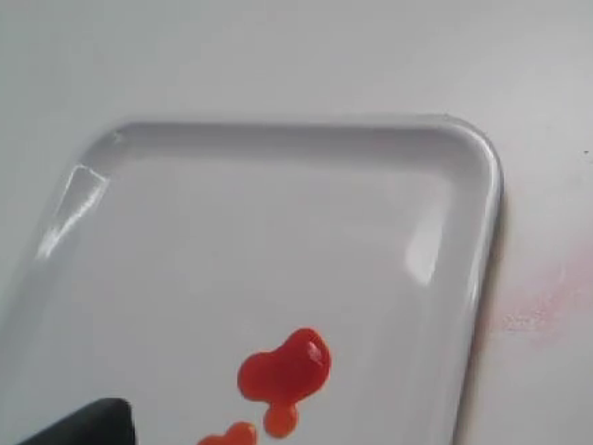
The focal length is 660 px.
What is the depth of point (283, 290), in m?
0.243
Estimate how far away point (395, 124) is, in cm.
24.7
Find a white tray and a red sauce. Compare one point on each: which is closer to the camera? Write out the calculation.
White tray: at (196, 242), depth ≈ 26.5 cm
Red sauce: at (282, 376), depth ≈ 22.9 cm
Compare the depths: 22.9 < 26.5
Closer: red sauce
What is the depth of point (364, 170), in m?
0.253
